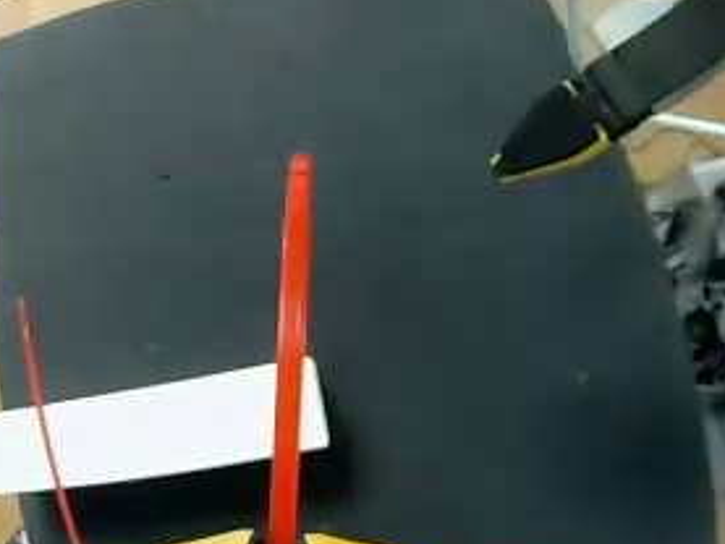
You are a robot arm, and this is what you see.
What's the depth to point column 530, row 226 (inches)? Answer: 21.0 inches
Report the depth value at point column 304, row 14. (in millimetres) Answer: 572 millimetres
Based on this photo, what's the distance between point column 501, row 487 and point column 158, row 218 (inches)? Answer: 16.0 inches
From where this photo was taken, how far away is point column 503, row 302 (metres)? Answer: 0.512 metres
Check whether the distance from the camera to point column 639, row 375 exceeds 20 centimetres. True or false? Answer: true
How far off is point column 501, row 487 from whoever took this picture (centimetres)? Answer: 46.8 centimetres
